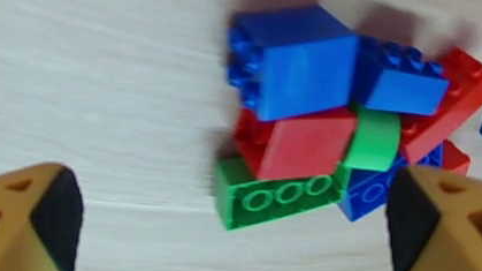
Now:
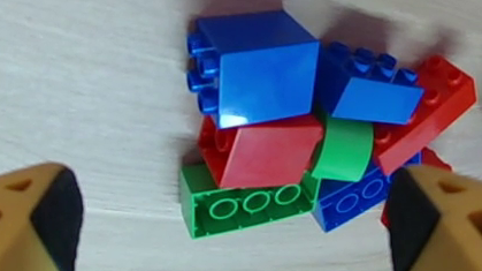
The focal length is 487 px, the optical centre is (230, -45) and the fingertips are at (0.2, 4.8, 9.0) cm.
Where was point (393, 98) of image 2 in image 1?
[421, 89]
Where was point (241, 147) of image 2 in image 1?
[278, 139]
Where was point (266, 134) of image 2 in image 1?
[303, 126]
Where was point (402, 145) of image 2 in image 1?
[426, 136]
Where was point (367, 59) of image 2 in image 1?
[397, 52]
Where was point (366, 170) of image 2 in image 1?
[393, 159]
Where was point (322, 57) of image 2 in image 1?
[359, 50]
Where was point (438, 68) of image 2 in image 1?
[460, 61]
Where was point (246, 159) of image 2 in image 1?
[283, 151]
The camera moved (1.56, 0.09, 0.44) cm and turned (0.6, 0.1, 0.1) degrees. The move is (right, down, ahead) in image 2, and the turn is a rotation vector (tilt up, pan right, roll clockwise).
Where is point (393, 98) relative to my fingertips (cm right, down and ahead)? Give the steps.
Match in image 1: (421, 89)
Lens distortion: too large to triangulate
Depth by eye ≈ 19.6 cm
Right of the camera ≈ 7.1 cm
Down from the camera ≈ 6.2 cm
From the fingertips = (right, down, depth) − fingertips = (7.1, 6.2, 19.6) − (0.2, 4.8, 9.0) = (6.9, 1.4, 10.6) cm
Between the fingers? no
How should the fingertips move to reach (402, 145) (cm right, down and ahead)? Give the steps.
Match in image 1: (426, 136)
Lens distortion: too large to triangulate
Depth by eye ≈ 20.8 cm
Right of the camera ≈ 8.2 cm
Down from the camera ≈ 9.1 cm
From the fingertips = (right, down, depth) − fingertips = (8.2, 9.1, 20.8) − (0.2, 4.8, 9.0) = (8.0, 4.3, 11.8) cm
Between the fingers? no
